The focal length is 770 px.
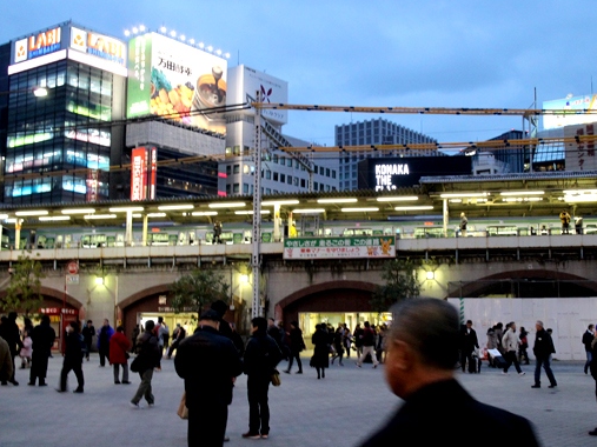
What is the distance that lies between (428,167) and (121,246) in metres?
28.7

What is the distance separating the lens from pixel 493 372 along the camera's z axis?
2421 centimetres

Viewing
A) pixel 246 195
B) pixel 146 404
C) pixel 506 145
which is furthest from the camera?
pixel 506 145

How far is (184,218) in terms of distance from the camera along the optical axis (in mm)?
46873

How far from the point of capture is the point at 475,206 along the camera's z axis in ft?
138

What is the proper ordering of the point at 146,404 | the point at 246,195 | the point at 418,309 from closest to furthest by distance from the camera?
the point at 418,309 < the point at 146,404 < the point at 246,195

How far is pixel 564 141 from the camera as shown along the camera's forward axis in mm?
74430

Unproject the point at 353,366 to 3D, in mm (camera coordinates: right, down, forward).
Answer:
(1989, 5139, 27613)

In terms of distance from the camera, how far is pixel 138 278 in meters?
42.0

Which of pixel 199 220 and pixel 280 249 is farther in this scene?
pixel 199 220

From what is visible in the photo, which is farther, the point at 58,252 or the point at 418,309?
the point at 58,252

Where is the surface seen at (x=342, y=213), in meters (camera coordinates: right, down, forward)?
(2.50, -0.57, 44.02)

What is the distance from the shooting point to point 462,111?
2339 inches

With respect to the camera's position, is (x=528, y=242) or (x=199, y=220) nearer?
(x=528, y=242)

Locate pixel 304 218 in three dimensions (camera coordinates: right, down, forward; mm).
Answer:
(348, -310, 45191)

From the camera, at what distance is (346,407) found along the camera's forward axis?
14.1 metres

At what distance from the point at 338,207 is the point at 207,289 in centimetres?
911

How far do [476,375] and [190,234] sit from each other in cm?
2353

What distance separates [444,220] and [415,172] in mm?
23738

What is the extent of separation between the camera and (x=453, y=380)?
2.41 m

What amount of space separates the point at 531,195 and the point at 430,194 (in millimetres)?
5149

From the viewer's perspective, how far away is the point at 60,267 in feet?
143

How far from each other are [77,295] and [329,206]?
48.7 ft
